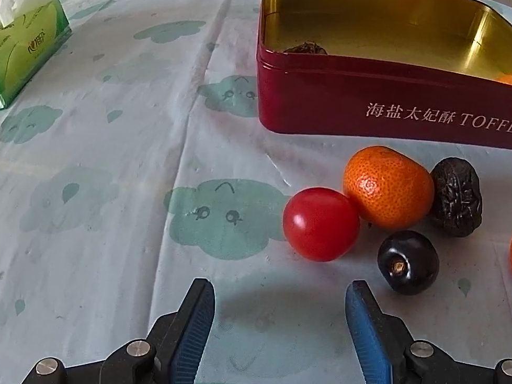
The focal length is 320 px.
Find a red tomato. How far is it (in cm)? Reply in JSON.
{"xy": [321, 222], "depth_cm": 12.1}
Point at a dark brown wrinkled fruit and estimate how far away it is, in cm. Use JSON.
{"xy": [458, 201], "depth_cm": 12.4}
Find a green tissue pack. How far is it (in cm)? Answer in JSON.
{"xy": [28, 26], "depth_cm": 21.2}
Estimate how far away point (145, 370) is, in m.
0.07
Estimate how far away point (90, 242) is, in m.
0.14
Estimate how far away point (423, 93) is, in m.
0.15
